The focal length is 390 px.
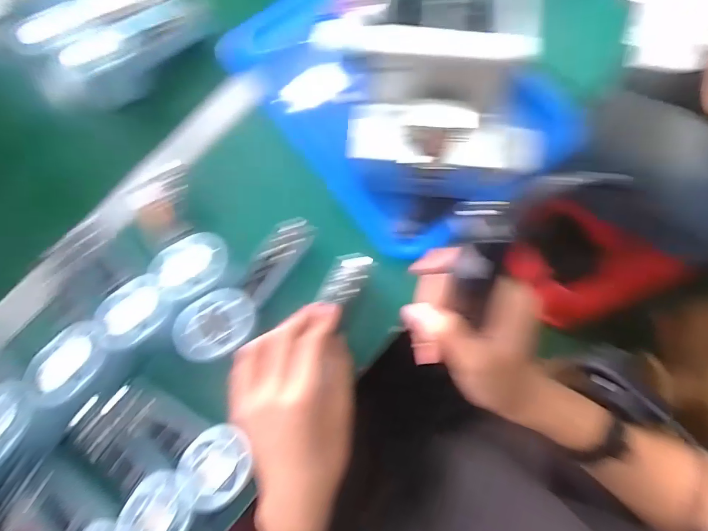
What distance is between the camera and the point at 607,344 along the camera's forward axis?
3.532 ft

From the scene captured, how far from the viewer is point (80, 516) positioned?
0.34 meters

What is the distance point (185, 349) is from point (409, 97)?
0.31 meters

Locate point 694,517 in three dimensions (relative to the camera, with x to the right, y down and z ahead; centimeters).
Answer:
(25.8, 19.1, 29.3)

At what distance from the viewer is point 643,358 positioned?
3.037 feet

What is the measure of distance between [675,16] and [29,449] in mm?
785

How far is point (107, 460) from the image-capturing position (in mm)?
353

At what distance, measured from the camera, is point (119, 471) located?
351mm

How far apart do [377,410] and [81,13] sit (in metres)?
0.75

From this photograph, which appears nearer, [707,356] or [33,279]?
[33,279]

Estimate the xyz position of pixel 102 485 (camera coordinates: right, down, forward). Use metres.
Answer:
(-0.225, 0.197, 0.347)

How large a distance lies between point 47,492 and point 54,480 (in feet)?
0.03

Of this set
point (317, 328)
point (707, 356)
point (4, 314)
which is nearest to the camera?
point (317, 328)

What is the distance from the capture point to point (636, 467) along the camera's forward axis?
314mm

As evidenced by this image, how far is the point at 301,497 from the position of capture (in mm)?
320

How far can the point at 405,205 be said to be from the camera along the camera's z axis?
41.9 cm

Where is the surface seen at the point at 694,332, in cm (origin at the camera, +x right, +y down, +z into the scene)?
(80.9, 15.9, 92.2)

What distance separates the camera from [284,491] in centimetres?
32.2

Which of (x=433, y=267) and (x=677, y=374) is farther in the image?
(x=677, y=374)

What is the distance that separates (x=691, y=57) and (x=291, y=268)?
1.598ft

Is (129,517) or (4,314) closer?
(129,517)

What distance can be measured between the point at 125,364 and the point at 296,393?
0.18 meters

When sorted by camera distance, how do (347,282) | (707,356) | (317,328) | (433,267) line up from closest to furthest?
(433,267)
(317,328)
(347,282)
(707,356)
